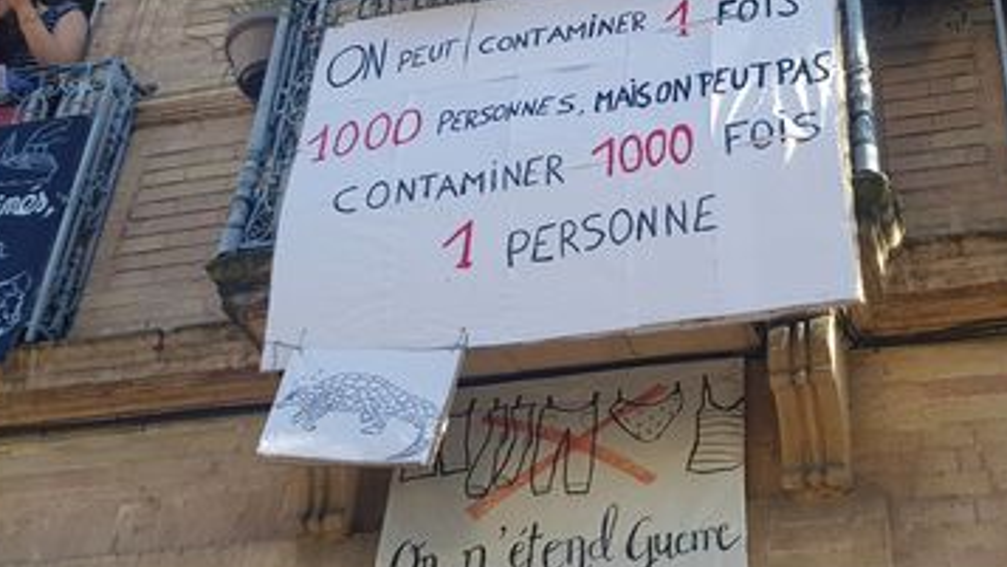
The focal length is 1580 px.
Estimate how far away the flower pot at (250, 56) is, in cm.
650.4
